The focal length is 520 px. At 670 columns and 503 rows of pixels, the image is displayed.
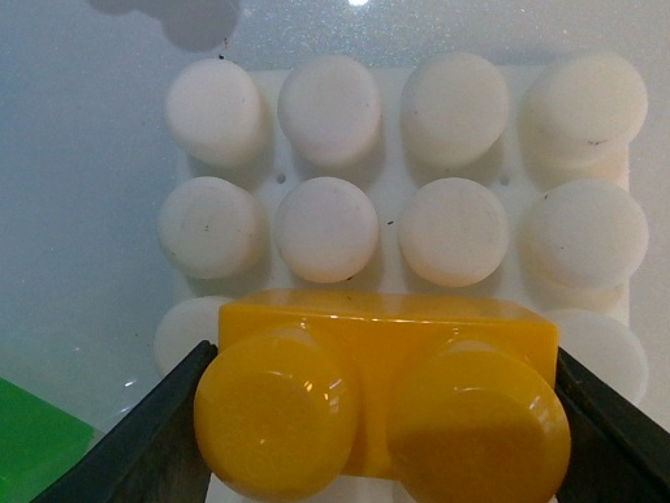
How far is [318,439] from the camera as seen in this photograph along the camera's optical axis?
7.5 centimetres

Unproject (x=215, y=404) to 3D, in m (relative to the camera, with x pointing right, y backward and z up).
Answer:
(-0.018, -0.076, -0.023)

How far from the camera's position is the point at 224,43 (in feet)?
0.538

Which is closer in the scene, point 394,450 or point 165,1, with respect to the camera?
point 394,450

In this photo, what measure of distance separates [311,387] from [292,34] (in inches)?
4.84

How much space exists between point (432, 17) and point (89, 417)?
6.44 inches

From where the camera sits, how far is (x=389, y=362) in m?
0.086

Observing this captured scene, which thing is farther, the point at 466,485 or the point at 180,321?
the point at 180,321

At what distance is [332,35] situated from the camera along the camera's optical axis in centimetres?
15.9

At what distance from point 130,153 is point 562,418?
0.479 ft

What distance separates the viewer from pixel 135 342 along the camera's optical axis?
0.534 feet

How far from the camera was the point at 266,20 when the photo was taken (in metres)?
0.163

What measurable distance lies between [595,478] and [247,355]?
0.056 metres

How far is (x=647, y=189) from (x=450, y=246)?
6.5 centimetres

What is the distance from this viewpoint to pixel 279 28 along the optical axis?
162 mm

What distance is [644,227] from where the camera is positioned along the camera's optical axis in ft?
0.399

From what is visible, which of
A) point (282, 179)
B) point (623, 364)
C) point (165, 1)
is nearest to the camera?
point (623, 364)

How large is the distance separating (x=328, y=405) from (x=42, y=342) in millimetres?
132

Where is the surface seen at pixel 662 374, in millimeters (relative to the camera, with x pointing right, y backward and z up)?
(90, -143, -34)

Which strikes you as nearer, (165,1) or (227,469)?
(227,469)

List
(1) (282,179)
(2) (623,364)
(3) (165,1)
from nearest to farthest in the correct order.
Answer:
(2) (623,364)
(1) (282,179)
(3) (165,1)

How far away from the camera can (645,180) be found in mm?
146

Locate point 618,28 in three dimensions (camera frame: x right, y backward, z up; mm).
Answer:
(81, -148, 64)
